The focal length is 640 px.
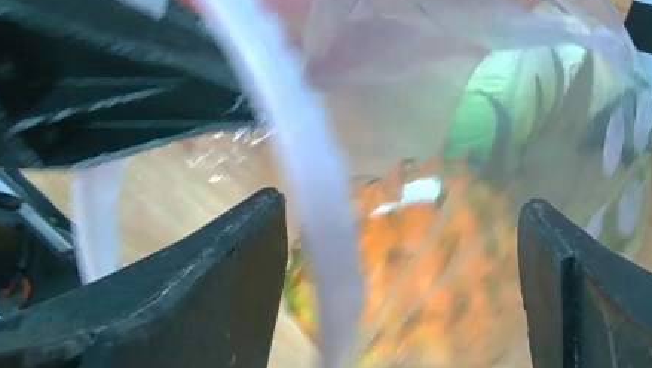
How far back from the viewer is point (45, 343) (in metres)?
0.068

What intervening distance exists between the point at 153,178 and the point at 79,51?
423mm

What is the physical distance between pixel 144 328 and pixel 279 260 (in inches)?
2.58

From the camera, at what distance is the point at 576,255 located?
0.098 meters

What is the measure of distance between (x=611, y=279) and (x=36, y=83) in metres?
0.160

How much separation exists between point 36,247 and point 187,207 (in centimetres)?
14.9

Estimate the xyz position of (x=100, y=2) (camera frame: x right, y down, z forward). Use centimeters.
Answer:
(-5.6, -4.7, 16.9)

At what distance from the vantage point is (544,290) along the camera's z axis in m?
0.112

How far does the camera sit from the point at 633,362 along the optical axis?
0.206ft

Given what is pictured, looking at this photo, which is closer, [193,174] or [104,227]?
[104,227]

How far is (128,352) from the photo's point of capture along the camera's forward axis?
0.079m

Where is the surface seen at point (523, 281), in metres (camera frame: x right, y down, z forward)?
(0.044, 0.022, 0.138)

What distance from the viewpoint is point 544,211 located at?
0.121m

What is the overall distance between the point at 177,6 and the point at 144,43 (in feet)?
0.062

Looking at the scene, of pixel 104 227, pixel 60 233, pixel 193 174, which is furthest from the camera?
pixel 60 233

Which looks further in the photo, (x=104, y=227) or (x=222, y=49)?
(x=104, y=227)

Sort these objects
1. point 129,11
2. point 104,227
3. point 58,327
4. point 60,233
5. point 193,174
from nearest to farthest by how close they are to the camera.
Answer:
1. point 58,327
2. point 129,11
3. point 104,227
4. point 193,174
5. point 60,233

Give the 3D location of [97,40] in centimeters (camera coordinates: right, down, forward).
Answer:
(-5.6, -3.6, 16.5)

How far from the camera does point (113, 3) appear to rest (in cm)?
17.1

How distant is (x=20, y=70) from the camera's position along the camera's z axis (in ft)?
0.594

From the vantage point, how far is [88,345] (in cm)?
7.3

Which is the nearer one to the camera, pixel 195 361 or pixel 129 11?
pixel 195 361
